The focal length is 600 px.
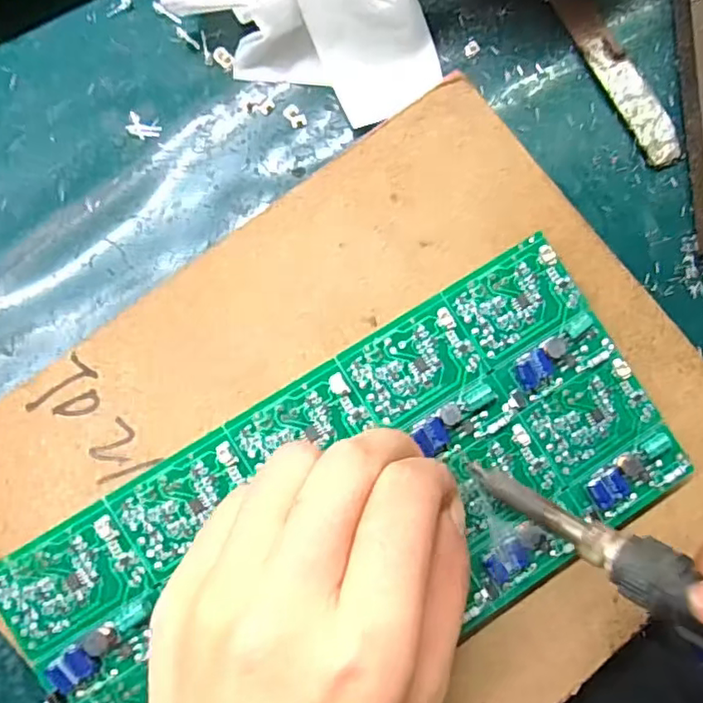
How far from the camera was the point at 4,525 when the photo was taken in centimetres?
23.2

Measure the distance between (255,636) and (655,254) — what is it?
0.704 feet

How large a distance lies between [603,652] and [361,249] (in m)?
0.179

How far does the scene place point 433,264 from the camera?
23.3cm

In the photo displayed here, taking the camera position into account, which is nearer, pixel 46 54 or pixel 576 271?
pixel 576 271

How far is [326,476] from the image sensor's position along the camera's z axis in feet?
0.526

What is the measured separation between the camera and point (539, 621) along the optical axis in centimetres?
21.0

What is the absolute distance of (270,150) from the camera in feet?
0.859

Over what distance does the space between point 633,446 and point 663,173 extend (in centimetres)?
12.6

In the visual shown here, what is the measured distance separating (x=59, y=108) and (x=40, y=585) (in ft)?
0.593

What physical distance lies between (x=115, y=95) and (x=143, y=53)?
22 mm

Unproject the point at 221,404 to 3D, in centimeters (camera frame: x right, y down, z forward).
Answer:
(-4.5, 2.0, 23.3)

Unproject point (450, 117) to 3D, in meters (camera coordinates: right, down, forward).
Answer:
(0.041, -0.093, 0.240)

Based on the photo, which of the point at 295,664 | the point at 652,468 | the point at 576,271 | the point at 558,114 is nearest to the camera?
the point at 295,664

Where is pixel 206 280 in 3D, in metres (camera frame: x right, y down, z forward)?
(-0.051, -0.026, 0.237)

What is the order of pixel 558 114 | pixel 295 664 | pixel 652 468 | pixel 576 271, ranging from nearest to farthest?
pixel 295 664 < pixel 652 468 < pixel 576 271 < pixel 558 114

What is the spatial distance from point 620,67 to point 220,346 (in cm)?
20.7

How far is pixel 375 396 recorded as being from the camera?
215 mm

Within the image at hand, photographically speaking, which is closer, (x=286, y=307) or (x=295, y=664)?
(x=295, y=664)

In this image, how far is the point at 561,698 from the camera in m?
0.207

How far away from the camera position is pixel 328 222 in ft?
0.782

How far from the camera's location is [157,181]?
0.861 ft

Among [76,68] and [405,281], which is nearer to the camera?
[405,281]
